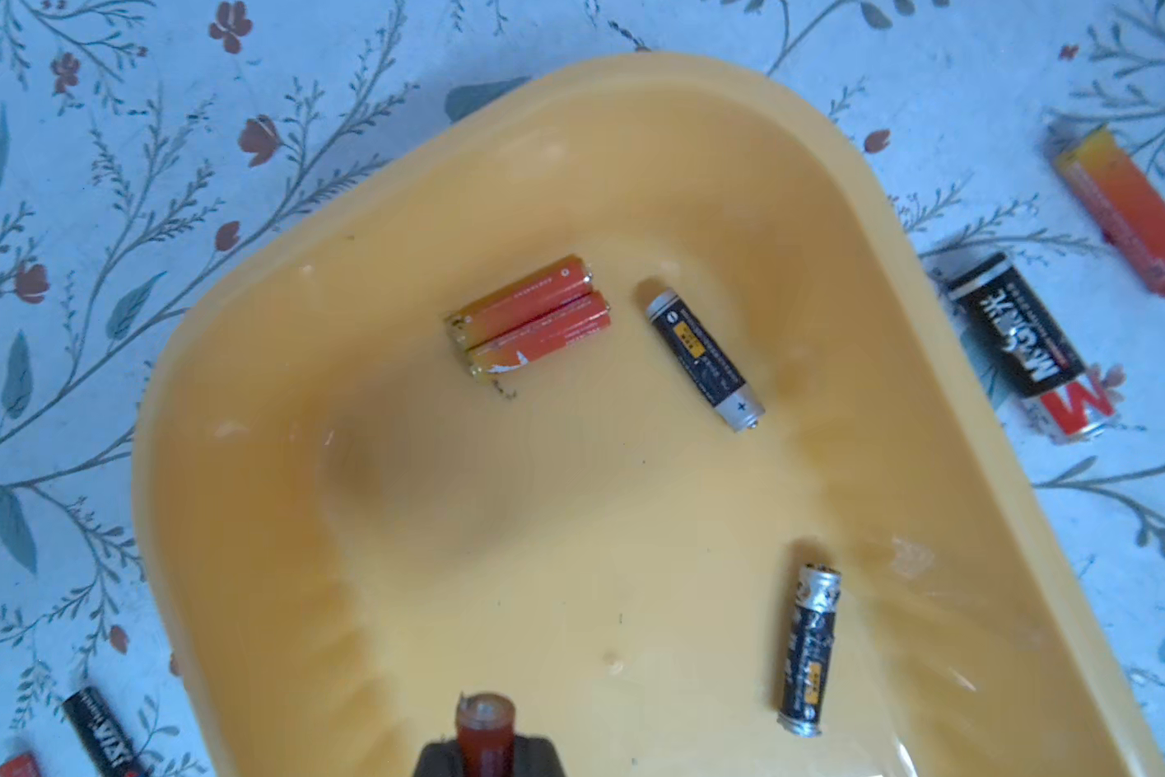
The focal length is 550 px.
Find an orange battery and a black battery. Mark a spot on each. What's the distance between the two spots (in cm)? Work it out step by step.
Orange battery: pixel (575, 319), depth ≈ 16.2 cm
Black battery: pixel (811, 641), depth ≈ 15.0 cm
Difference in the image plane ≈ 10.6 cm
Depth difference = 16.2 − 15.0 = 1.2 cm
Distance = √(difference in the image plane² + depth difference²) = √(10.6² + 1.2²) = 10.7 cm
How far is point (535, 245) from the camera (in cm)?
16.1
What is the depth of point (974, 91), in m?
0.145
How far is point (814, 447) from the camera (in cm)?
15.0
